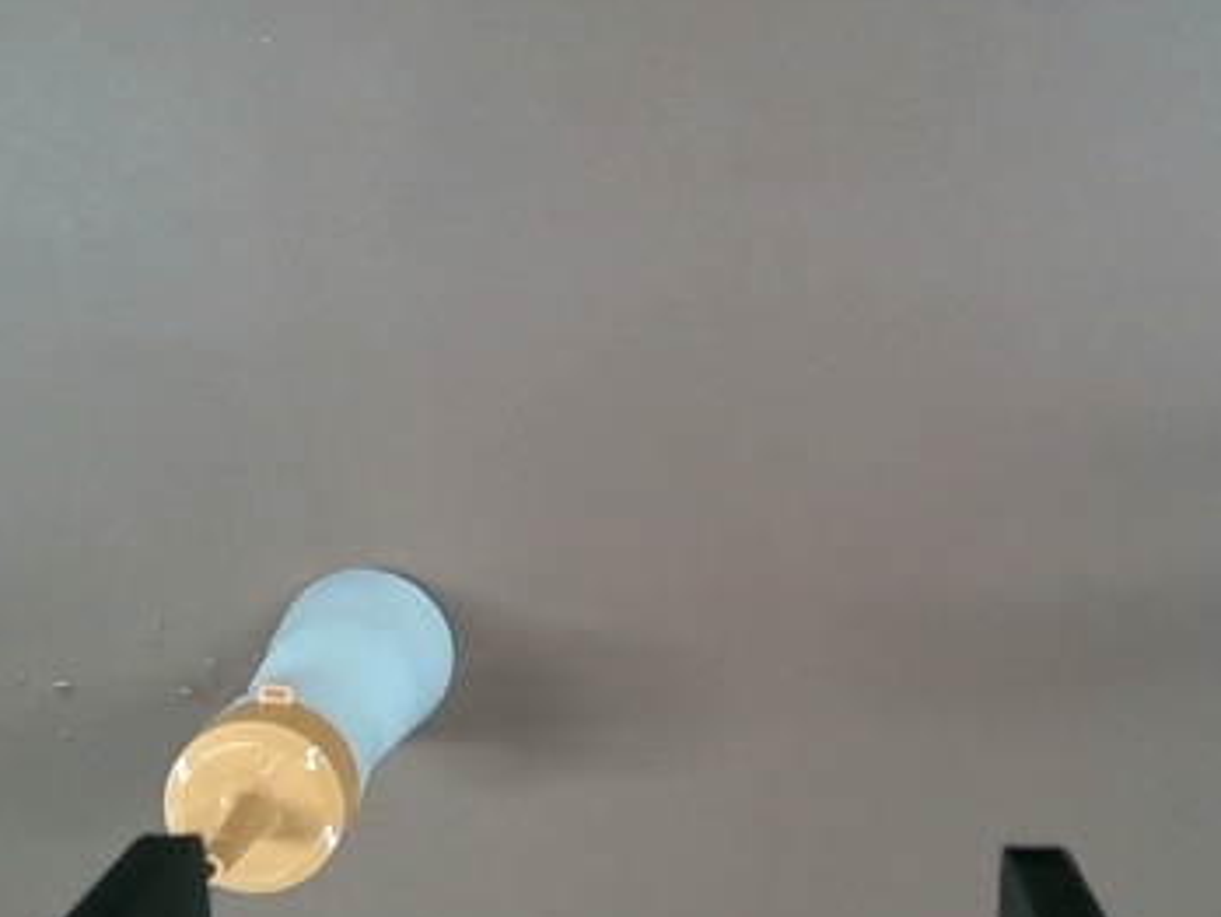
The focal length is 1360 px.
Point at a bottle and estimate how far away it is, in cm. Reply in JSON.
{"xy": [358, 666], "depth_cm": 45.7}
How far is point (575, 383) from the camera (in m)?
0.539
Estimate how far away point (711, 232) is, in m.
0.533
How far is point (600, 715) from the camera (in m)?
0.555
